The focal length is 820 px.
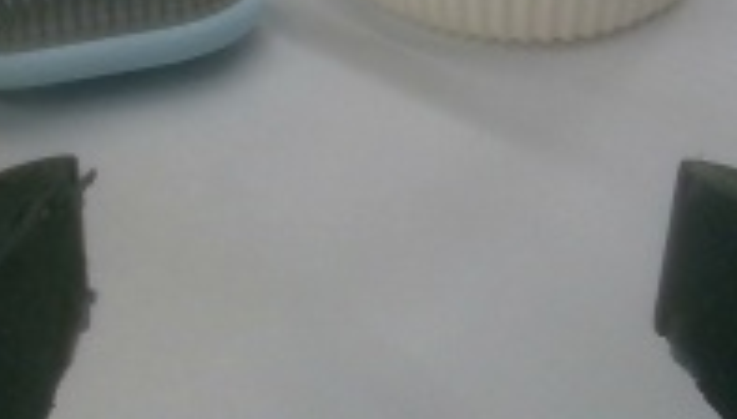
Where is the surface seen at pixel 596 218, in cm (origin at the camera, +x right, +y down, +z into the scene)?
(6.1, 0.2, 22.8)

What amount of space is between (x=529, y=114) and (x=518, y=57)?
0.104 ft

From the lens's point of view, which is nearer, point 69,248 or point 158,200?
point 69,248

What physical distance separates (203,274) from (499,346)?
0.263ft

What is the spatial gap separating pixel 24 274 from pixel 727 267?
2.86 inches

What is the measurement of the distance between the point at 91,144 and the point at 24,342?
0.21m

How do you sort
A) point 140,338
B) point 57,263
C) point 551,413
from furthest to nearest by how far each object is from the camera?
point 140,338 > point 551,413 > point 57,263

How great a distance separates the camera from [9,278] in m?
0.07

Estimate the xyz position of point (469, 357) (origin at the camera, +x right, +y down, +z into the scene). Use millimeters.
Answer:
(23, 34, 197)

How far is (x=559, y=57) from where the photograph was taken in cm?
28.4

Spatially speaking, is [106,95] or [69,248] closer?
[69,248]

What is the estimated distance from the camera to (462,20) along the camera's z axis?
11.32 inches

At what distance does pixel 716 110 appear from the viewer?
0.26 metres

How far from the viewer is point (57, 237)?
0.269 feet

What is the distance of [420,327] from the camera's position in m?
0.20

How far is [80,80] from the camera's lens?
298mm

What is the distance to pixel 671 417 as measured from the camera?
18.3 centimetres

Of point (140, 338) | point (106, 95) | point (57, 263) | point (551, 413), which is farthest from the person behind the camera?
point (106, 95)

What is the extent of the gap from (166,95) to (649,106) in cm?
16.2

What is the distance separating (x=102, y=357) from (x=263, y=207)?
64 mm

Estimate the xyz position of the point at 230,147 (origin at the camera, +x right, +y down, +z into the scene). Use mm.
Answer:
(-45, -20, 262)

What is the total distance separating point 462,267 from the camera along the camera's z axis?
21.8 centimetres

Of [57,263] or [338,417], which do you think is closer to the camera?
[57,263]
